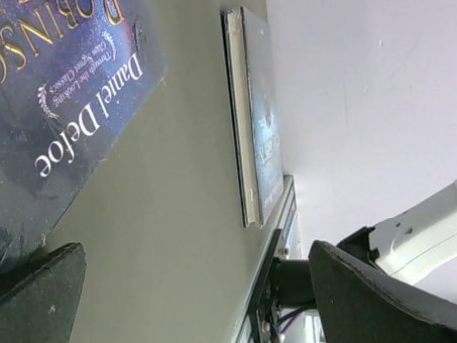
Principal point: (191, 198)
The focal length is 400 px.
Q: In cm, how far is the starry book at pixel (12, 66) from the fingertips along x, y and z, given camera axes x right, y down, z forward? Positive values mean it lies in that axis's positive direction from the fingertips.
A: (-5.3, -5.7, -3.6)
